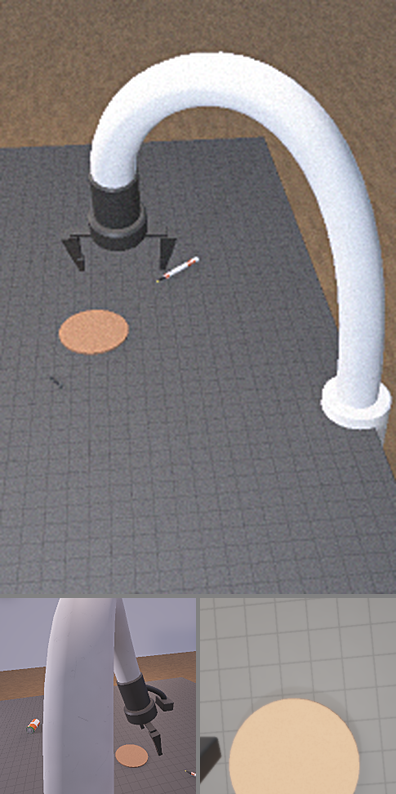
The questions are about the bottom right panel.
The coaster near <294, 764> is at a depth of 0.19 meters.
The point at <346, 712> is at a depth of 0.19 meters.
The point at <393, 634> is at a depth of 0.17 meters.
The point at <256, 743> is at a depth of 0.20 meters.
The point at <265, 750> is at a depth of 0.20 meters.
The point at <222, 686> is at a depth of 0.21 meters.
